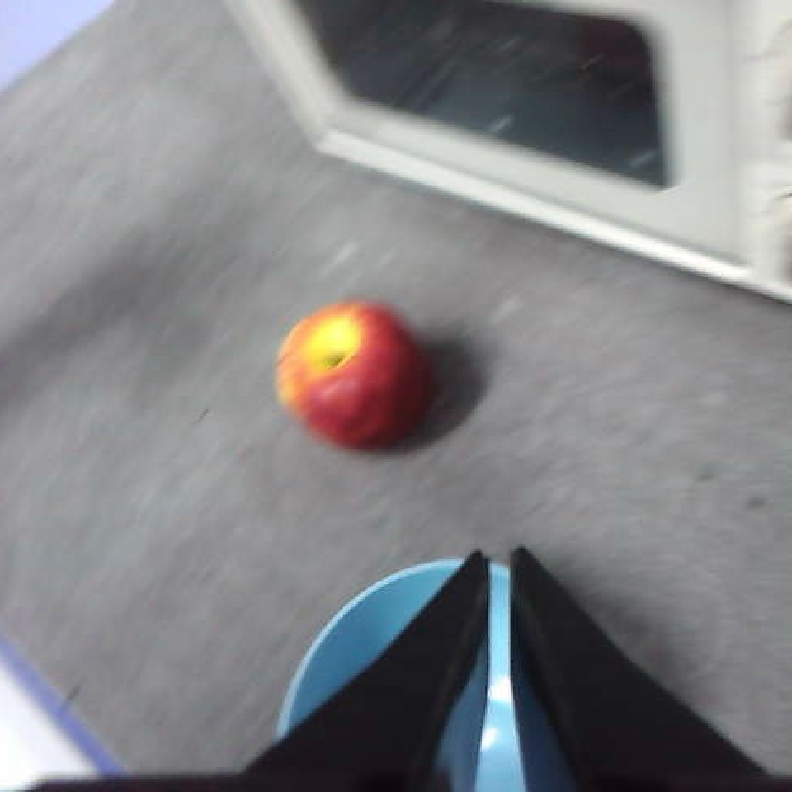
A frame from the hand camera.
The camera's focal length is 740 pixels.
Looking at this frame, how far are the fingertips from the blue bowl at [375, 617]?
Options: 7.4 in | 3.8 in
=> 7.4 in
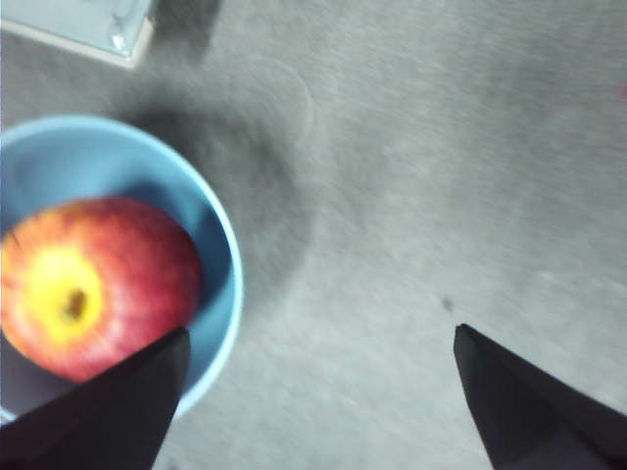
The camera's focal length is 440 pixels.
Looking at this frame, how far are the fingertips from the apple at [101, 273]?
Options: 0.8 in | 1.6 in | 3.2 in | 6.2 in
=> 3.2 in
